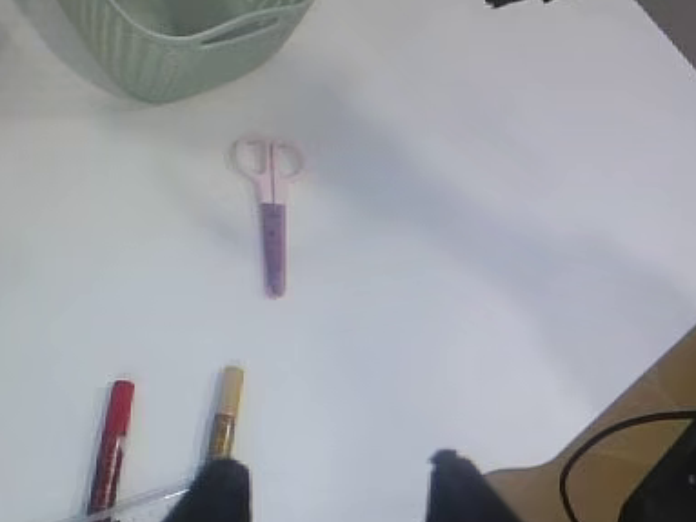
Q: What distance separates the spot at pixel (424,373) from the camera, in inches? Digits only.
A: 24
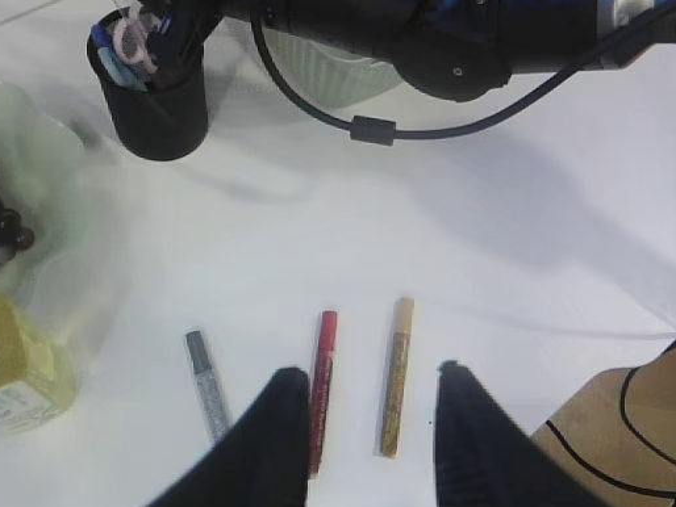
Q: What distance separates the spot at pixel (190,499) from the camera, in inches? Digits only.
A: 3
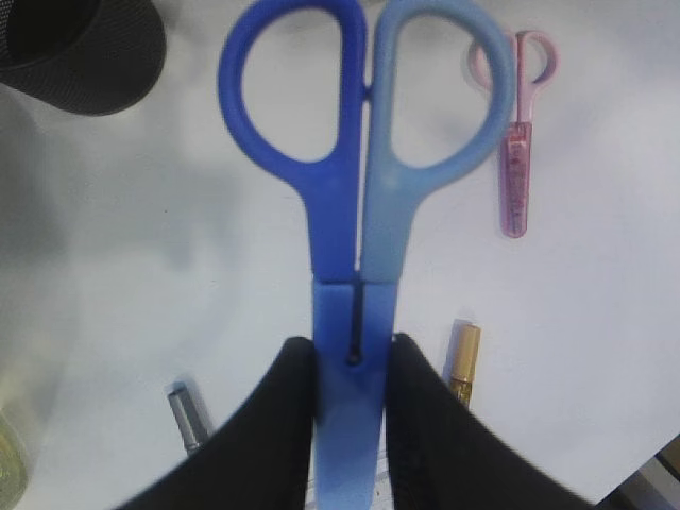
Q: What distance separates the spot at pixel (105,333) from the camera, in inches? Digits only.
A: 12
